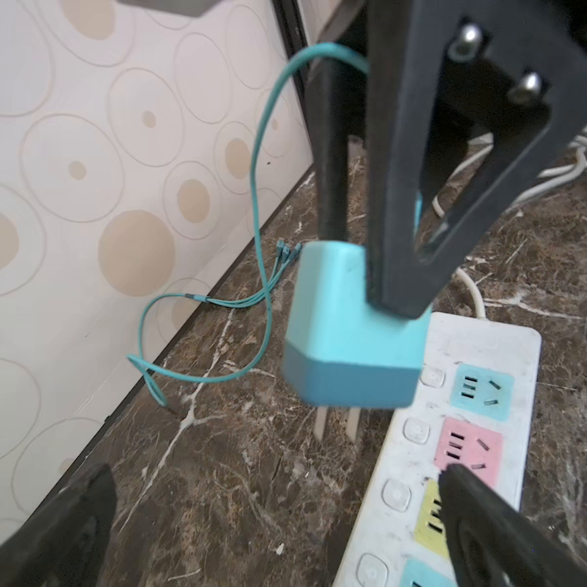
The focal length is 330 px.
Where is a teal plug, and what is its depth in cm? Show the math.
Position in the image: (351, 345)
Edge pixels: (289, 318), (425, 339)
Size in the image = √((425 − 289)² + (339 − 318)²) = 138 px
Actual size ≈ 4.2 cm
Distance from the camera = focal length × actual size ÷ size in the image = 330 × 4.2 ÷ 138 = 10.0 cm
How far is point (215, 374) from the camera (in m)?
0.37
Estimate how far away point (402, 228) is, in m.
0.09
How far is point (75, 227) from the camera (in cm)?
36.6
